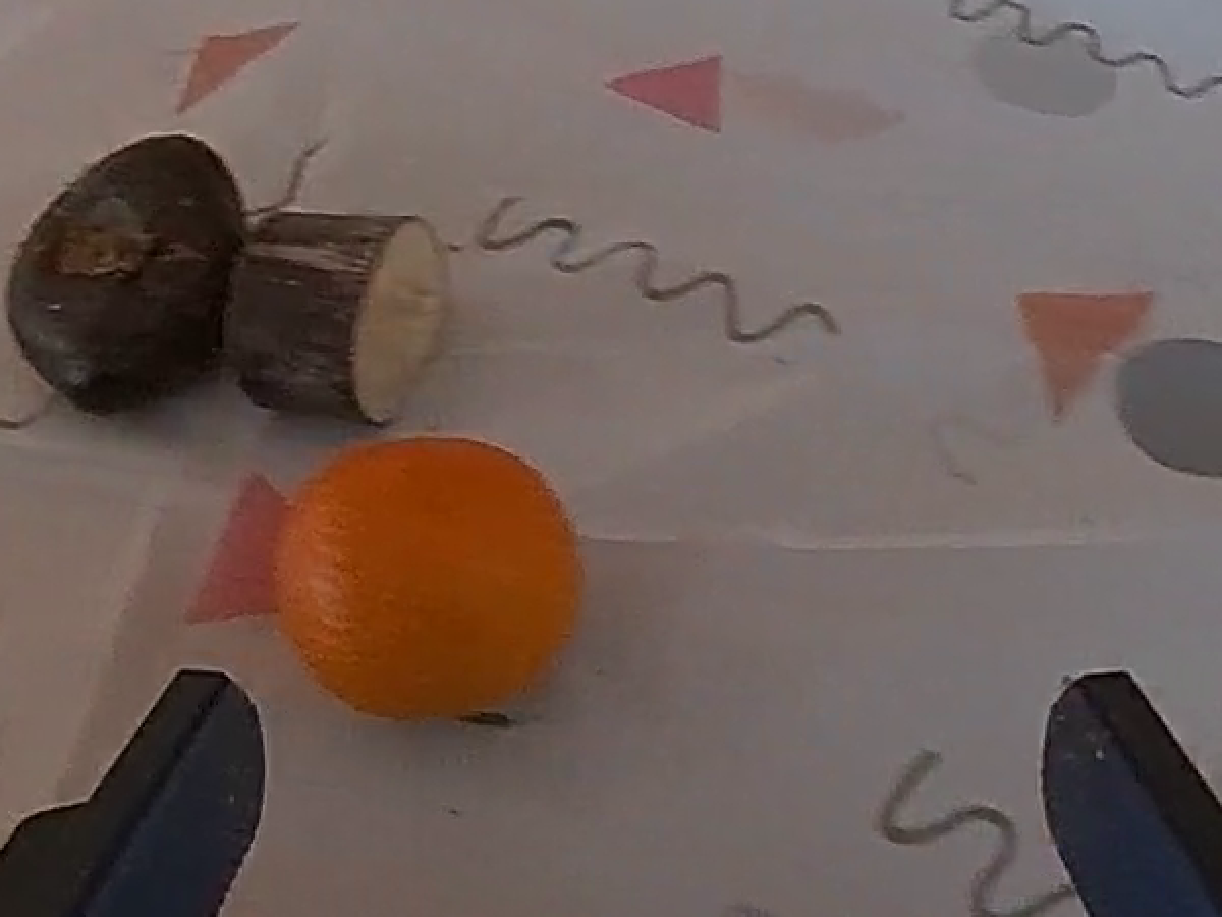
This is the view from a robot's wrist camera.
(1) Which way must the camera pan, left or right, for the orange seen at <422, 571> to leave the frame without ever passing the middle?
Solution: Right.
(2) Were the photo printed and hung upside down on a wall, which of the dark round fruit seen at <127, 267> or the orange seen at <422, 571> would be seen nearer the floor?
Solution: The dark round fruit.
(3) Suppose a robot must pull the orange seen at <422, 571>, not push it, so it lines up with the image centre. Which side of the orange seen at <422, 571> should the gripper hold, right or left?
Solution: Right.
